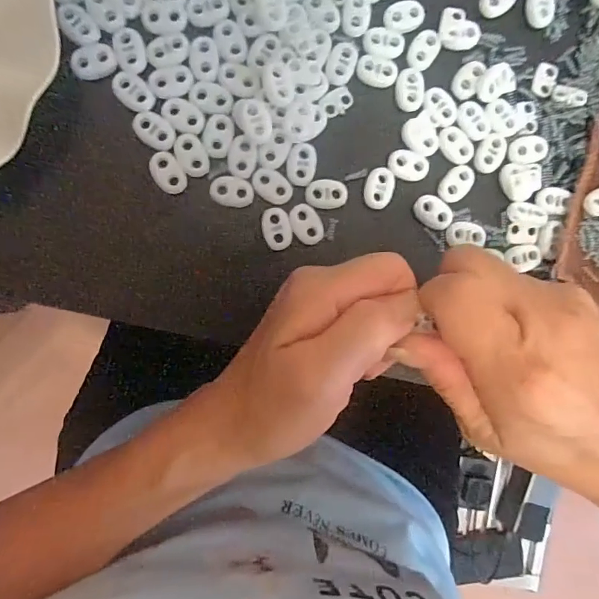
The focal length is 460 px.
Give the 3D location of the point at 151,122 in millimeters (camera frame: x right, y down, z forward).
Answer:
(-76, -91, 234)

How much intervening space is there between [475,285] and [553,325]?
32 mm

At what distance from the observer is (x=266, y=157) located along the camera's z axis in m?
0.243

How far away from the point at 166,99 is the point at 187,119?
0.047ft

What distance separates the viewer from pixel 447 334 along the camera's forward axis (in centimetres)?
17.5

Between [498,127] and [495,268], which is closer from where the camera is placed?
[495,268]

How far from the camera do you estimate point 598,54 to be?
0.265 meters

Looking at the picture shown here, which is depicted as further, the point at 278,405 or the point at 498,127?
the point at 498,127

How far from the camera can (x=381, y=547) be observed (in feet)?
0.998

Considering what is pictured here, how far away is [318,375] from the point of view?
16.6cm

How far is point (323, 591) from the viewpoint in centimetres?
21.7

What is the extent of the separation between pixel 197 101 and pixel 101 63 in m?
0.050

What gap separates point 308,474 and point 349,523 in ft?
0.137

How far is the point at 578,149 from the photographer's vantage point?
264mm

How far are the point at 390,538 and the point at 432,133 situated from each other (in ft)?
0.864

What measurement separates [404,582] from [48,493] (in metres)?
0.194

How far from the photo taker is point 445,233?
0.844 feet

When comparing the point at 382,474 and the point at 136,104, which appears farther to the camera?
the point at 382,474

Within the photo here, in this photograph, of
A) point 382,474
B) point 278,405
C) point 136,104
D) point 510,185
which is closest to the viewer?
point 278,405

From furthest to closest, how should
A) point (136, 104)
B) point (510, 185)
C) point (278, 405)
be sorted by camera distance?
1. point (510, 185)
2. point (136, 104)
3. point (278, 405)

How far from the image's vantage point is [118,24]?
0.231m

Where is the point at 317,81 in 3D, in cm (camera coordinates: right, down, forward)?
(0.9, -11.7, 24.3)

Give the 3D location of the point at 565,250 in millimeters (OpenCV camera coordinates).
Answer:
(149, -28, 256)
